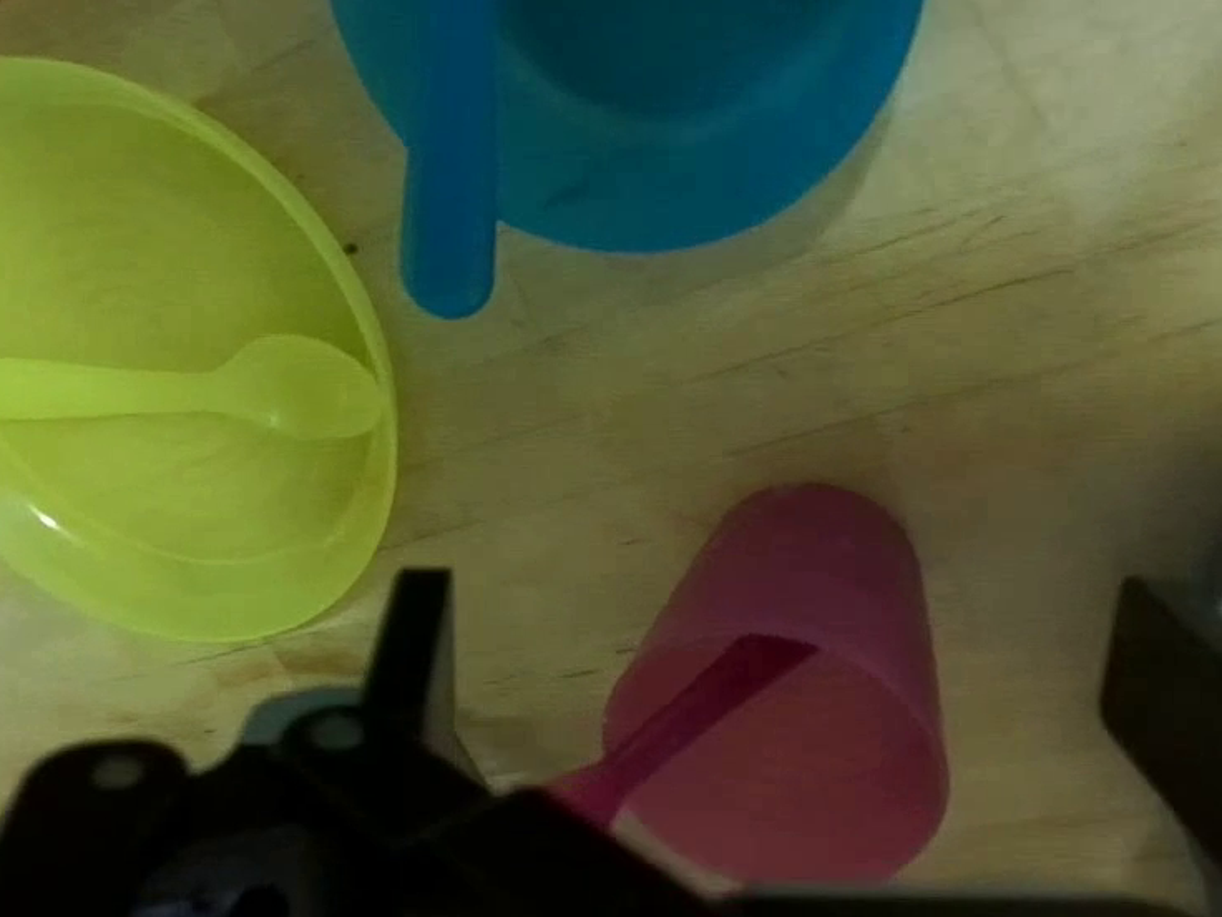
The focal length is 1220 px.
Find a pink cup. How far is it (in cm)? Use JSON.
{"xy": [776, 766], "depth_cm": 29.4}
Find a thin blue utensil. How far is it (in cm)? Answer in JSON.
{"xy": [450, 148], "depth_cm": 26.2}
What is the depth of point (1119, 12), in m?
0.250
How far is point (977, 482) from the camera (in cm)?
31.2
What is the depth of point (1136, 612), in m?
0.152
